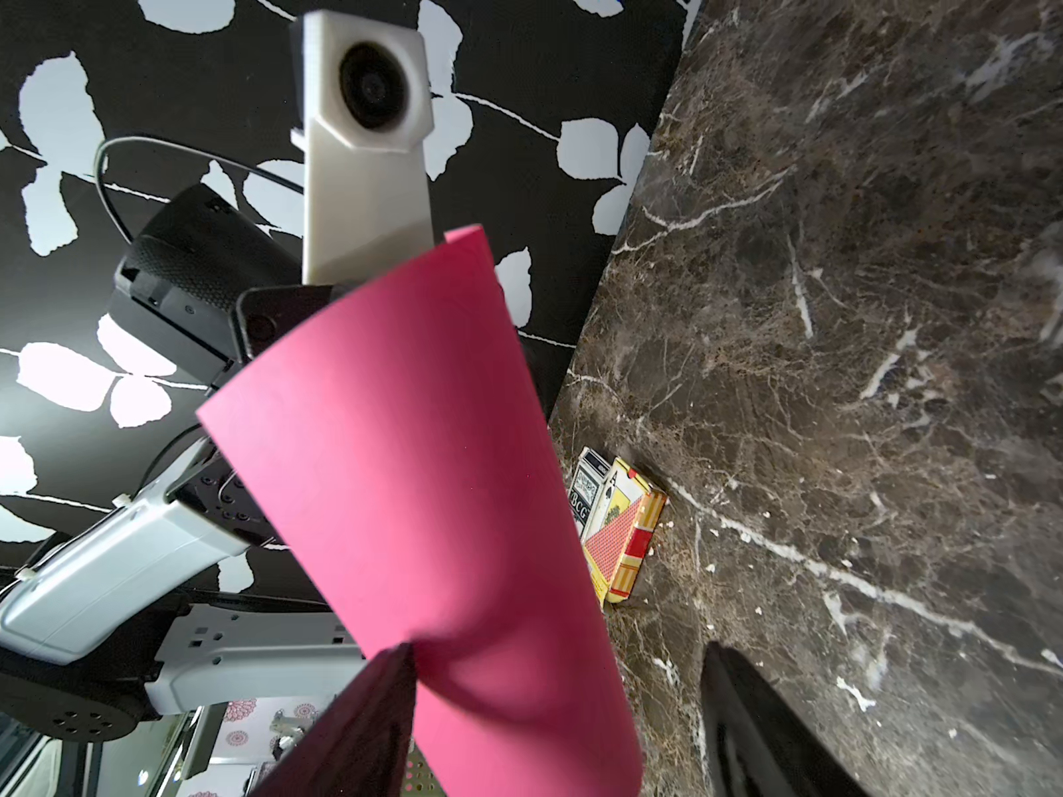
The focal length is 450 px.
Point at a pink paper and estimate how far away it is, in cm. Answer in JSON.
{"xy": [378, 430], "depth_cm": 7.9}
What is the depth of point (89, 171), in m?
0.49
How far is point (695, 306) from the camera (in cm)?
40.4
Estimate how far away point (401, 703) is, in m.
0.09
